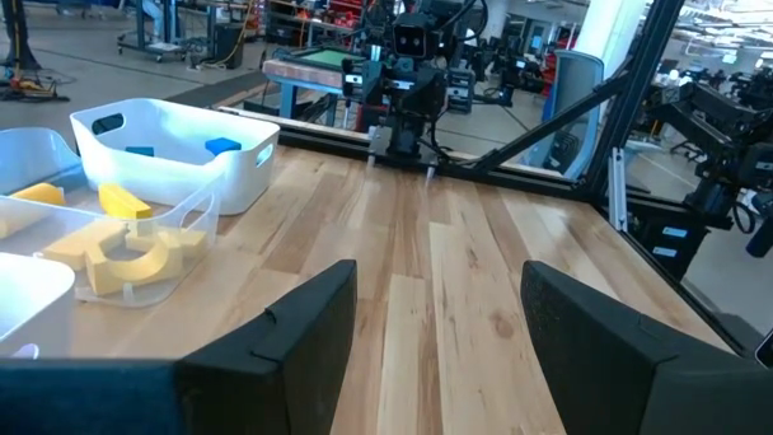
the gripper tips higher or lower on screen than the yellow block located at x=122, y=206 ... Lower.
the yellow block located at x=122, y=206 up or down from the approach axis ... Down.
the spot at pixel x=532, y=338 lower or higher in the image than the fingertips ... Lower.
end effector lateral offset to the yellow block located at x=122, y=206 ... Left: 27.5 centimetres.
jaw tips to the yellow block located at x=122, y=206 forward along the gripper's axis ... 25.6 centimetres.
